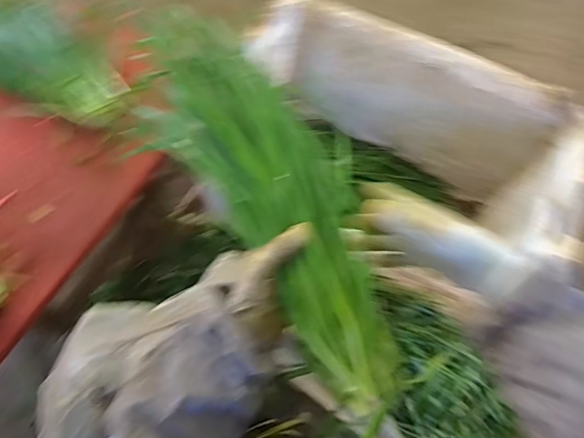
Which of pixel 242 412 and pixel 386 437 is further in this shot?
pixel 386 437

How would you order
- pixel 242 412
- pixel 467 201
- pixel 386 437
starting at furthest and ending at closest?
pixel 467 201 → pixel 386 437 → pixel 242 412

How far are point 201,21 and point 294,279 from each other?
1.074ft

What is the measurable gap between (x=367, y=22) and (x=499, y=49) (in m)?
0.724

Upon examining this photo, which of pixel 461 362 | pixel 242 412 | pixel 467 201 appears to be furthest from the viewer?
pixel 467 201

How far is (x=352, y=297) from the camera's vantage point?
367 millimetres

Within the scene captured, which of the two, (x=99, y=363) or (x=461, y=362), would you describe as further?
(x=461, y=362)

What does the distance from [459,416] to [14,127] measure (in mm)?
945

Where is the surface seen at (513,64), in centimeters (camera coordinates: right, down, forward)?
(71.9, -50.5, 133.6)

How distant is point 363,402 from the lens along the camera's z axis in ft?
1.134

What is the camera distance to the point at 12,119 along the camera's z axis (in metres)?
0.697

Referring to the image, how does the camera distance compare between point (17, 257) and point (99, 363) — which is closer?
point (99, 363)

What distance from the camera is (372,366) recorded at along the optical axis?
0.353 metres

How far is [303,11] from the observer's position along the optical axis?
872 millimetres

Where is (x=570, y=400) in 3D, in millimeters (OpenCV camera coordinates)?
(198, 130, 296)

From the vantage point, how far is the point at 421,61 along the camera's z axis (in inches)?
33.87

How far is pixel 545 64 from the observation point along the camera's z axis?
130.7 cm

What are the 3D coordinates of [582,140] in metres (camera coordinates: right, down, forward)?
(0.532, -0.143, 0.757)

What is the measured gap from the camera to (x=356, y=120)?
1.201 m

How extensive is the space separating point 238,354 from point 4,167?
1.917 feet

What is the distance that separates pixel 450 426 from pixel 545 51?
1182 mm

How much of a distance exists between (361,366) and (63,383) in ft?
1.070

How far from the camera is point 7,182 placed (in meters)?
0.658
